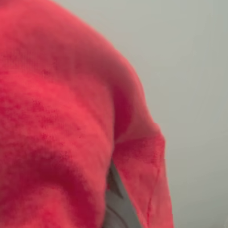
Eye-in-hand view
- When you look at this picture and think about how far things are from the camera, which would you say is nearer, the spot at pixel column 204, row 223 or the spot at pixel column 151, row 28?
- the spot at pixel column 151, row 28
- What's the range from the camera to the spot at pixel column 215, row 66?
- 0.712 m
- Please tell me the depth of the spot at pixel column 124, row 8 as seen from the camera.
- 0.691 m
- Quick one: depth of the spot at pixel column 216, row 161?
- 0.773 m
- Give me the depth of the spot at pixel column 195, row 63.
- 0.713 m
